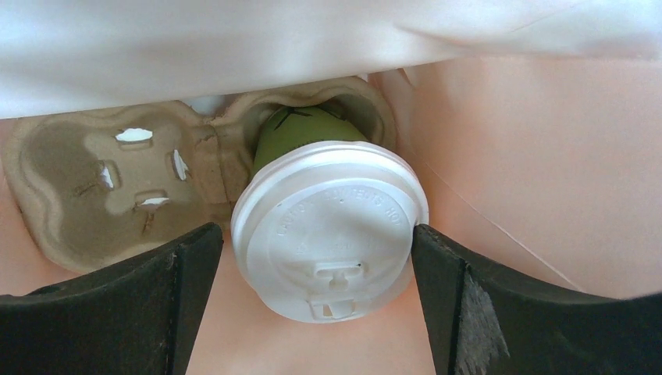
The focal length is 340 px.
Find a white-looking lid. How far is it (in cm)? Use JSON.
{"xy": [332, 207], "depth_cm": 13.0}
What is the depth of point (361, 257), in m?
0.145
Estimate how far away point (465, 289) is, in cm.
9.2
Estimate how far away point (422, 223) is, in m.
0.147
